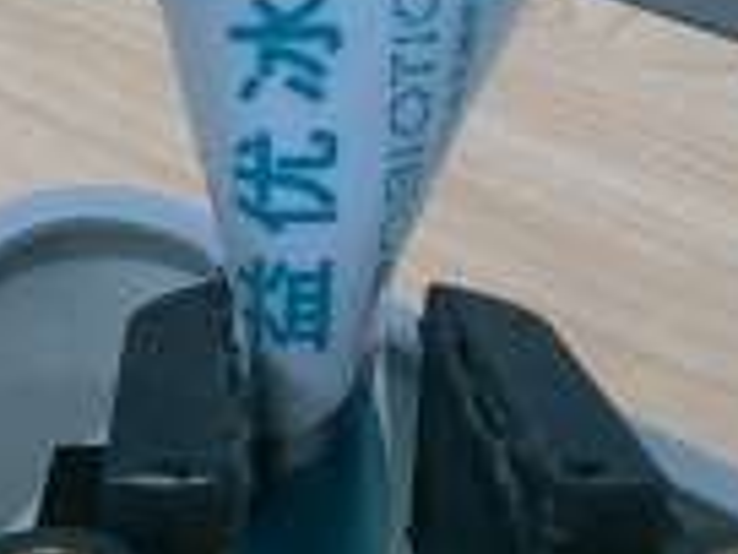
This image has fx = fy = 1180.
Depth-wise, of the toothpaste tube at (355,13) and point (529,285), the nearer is the toothpaste tube at (355,13).
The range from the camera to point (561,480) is 7.6 cm.
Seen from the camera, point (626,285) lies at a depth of 30.0 cm.
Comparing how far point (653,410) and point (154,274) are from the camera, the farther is point (653,410).
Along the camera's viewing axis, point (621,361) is 28.4 cm out.
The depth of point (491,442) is 8.4 cm.
